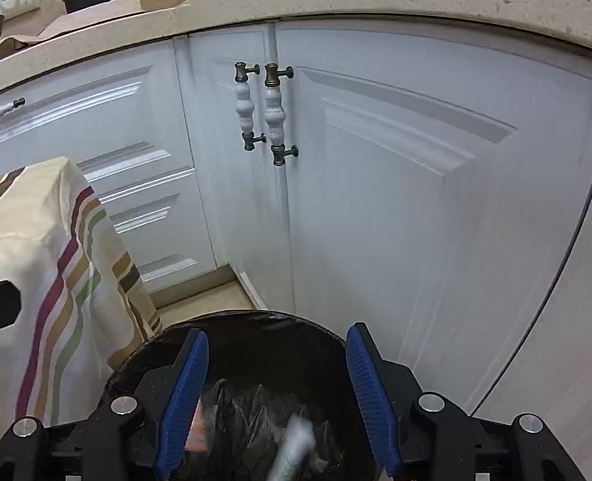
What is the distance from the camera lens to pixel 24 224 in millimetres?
235

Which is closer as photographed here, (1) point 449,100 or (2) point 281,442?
(1) point 449,100

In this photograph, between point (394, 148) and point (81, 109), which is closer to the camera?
point (394, 148)

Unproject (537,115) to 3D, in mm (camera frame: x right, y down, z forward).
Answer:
(126, -65, 143)

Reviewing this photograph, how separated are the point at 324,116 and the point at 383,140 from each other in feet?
0.27

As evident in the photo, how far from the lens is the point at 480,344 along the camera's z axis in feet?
0.76

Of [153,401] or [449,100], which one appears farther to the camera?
[449,100]

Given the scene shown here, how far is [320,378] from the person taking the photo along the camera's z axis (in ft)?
1.19

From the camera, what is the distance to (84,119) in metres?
0.60

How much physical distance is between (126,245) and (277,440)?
2.113 ft

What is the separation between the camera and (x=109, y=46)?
0.54 meters

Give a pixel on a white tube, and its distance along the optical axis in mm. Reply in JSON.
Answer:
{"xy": [287, 461], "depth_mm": 317}

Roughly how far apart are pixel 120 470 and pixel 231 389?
0.37m

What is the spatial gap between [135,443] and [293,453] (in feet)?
1.06

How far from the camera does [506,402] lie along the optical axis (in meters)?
0.21

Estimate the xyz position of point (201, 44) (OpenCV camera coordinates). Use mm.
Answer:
(-170, -367, 568)

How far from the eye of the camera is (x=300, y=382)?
37.8 cm

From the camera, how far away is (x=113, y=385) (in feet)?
0.98
